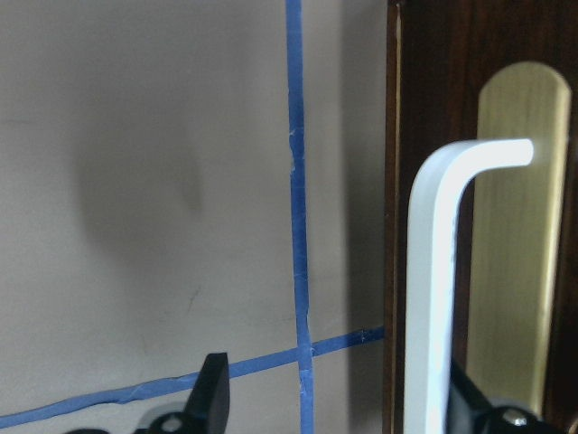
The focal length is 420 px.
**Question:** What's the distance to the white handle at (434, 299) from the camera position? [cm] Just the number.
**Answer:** 12.1

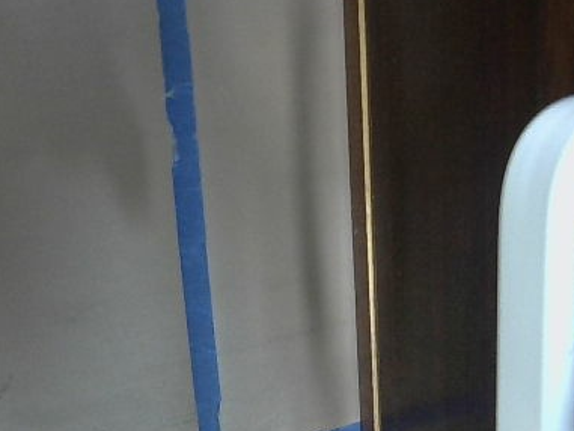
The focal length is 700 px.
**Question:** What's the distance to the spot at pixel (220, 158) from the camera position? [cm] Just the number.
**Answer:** 25.1

